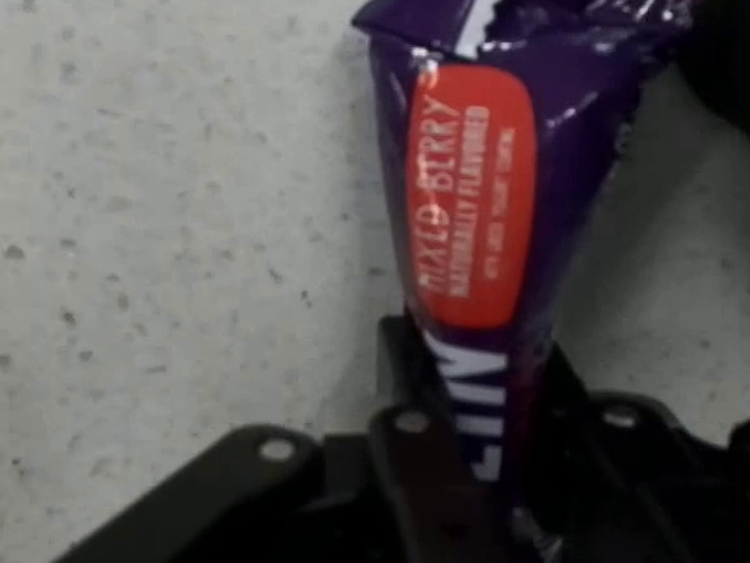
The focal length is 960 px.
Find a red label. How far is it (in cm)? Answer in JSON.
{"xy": [470, 108], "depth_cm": 12.5}
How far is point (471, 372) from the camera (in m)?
0.139
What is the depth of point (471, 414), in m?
0.142
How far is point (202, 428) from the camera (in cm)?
17.7
